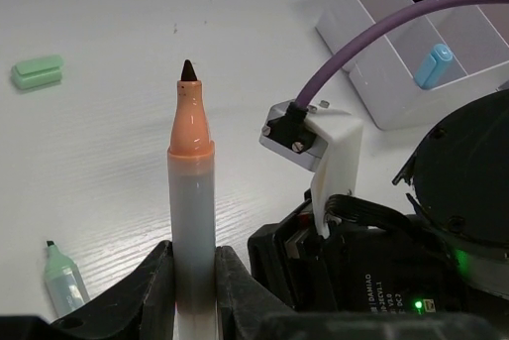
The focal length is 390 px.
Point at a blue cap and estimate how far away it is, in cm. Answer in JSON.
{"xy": [439, 59], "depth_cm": 36.7}
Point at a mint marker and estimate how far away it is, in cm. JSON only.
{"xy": [66, 289], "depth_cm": 27.1}
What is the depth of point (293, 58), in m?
0.478
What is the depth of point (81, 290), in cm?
27.6
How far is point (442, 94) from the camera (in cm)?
41.7
